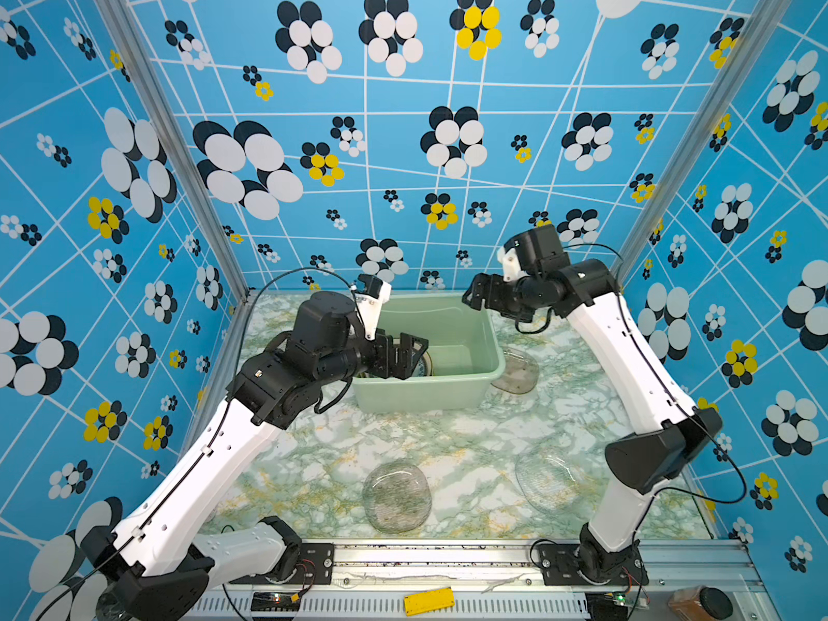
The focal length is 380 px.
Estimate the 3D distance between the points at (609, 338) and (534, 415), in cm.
51.7
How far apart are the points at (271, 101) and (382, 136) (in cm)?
25.4
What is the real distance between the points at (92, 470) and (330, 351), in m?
0.549
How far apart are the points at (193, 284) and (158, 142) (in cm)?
33.9
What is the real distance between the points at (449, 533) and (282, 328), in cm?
71.2
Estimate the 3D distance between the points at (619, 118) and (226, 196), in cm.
97.6
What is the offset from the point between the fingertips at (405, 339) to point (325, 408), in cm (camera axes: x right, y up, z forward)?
-11.5, -9.4, -10.7
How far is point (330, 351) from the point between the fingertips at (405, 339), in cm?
19.5
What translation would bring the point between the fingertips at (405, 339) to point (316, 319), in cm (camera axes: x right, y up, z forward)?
-10.5, 3.0, -21.0
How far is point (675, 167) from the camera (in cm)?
91.8
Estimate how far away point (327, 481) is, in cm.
85.9
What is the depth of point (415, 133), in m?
0.892
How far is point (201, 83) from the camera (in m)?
0.805
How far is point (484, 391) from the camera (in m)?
0.907
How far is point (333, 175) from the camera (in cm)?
97.7
